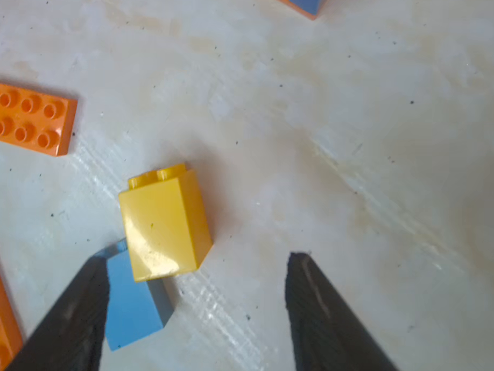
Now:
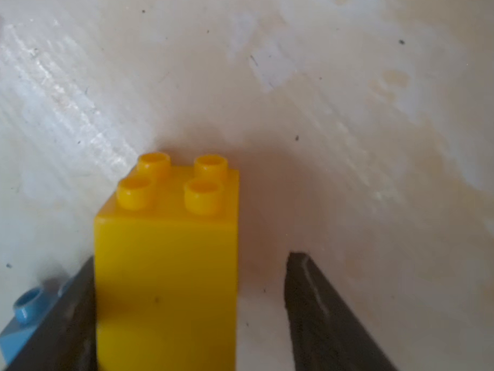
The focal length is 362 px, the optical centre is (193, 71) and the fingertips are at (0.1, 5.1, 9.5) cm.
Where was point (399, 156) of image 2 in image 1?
[290, 146]
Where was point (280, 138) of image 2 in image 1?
[228, 143]
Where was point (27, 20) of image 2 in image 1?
[98, 99]
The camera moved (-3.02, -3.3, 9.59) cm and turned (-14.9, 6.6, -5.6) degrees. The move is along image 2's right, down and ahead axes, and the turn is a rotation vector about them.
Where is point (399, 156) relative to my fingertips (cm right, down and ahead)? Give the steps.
Same point in image 1: (290, 146)
Lens distortion: small
Corrected for the turn = (290, 146) rotated by (14.9, -6.6, 5.6) degrees = (242, 57)
Disparity in x = 242 - 399 = -157 px
Pixels from centre = 242 - 193 = 49 px
Depth = (focal length * move right - pixels from centre * move ahead) / disparity = (362 * (-3.02) - 49 * 9.59) / (-157) = (-1093.24 - 469.91) / (-157) = -1563.15 / (-157) = 10.0 cm
Right of the camera = (x - centre x) * depth / focal length = (399 - 193) * 10.0 / 362 = 5.7 cm
Down from the camera = (y - centre y) * depth / focal length = (156 - 71) * 10.0 / 362 = 2.3 cm
From the fingertips = (right, down, depth) - fingertips = (5.7, 2.3, 10.0) - (0.1, 5.1, 9.5) = (5.6, -2.8, 0.5) cm
If I closed now, would that point be between the fingertips? no
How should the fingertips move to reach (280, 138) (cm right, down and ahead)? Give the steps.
Same point in image 1: (228, 143)
Lens distortion: small
Corrected for the turn = (228, 143) rotated by (14.9, -6.6, 5.6) degrees = (183, 49)
Disparity in x = 183 - 280 = -97 px
Pixels from centre = 183 - 193 = -10 px
Depth = (focal length * move right - pixels from centre * move ahead) / disparity = (362 * (-3.02) - (-10) * 9.59) / (-97) = (-1093.24 - (-95.9)) / (-97) = -997.34 / (-97) = 10.3 cm
Right of the camera ~ 2.5 cm
Down from the camera ~ 1.7 cm
From the fingertips = (right, down, depth) - fingertips = (2.5, 1.7, 10.3) - (0.1, 5.1, 9.5) = (2.4, -3.4, 0.8) cm
If I closed now, would that point be between the fingertips? no
